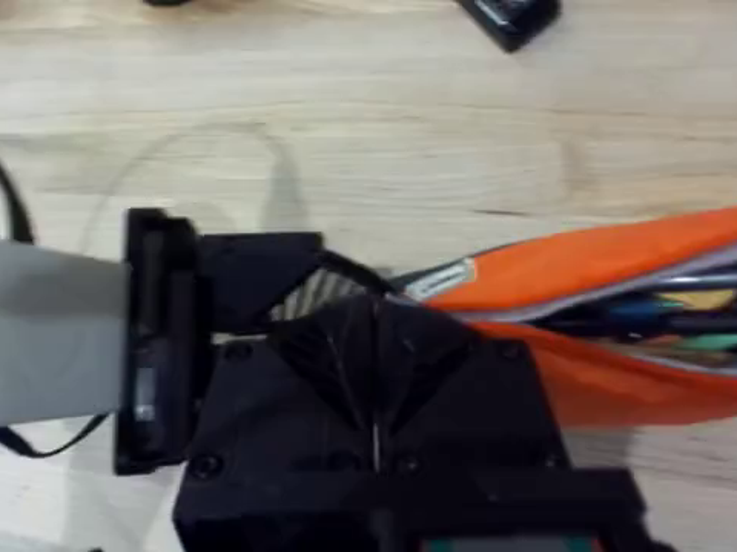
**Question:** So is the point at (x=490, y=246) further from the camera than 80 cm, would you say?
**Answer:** No

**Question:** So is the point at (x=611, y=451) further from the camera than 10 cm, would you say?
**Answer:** Yes

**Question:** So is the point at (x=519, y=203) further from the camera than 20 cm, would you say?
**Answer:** Yes

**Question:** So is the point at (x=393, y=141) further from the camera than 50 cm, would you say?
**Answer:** No

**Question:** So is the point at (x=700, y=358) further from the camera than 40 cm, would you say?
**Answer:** No

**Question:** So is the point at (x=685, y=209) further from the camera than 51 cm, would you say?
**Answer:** No

